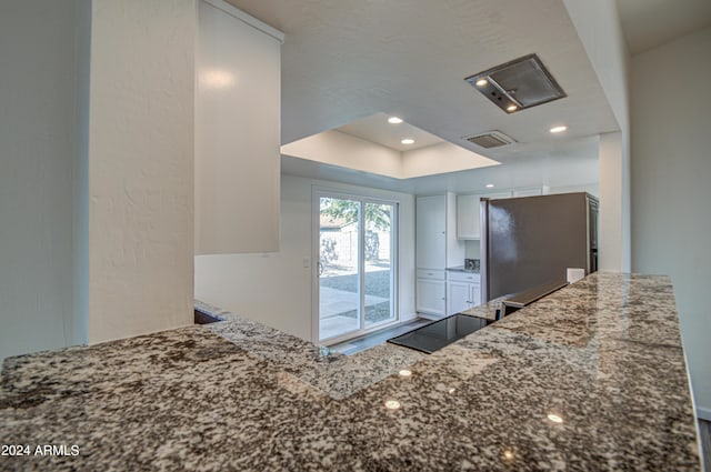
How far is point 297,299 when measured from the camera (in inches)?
137

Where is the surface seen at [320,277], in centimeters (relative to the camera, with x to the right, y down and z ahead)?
(-44, 52, 380)

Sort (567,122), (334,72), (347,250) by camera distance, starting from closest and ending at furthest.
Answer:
(334,72) < (567,122) < (347,250)

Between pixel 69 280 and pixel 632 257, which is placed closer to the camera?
pixel 69 280

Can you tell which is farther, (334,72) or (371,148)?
(371,148)

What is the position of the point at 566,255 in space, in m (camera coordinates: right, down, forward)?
(1.47, 0.14, 2.11)

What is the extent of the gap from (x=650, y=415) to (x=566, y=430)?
0.44ft

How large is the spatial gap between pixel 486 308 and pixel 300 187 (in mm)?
2480

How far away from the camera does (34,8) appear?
849mm

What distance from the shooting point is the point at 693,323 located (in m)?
2.46

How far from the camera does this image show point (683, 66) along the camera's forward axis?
247 cm

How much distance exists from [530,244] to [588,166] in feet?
4.49

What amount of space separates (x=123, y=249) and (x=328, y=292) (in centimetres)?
327

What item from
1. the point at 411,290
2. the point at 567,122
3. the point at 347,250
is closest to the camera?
the point at 567,122

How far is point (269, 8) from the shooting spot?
0.98 m

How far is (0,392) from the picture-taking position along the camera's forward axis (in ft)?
1.63

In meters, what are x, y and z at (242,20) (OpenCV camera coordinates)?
(-0.37, -0.72, 1.00)

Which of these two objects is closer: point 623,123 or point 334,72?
point 334,72

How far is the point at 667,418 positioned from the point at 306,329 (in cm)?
341

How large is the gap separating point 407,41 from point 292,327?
3.04 m

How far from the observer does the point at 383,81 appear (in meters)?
1.38

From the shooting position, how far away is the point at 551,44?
111 centimetres

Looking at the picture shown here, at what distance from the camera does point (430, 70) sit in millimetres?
1296
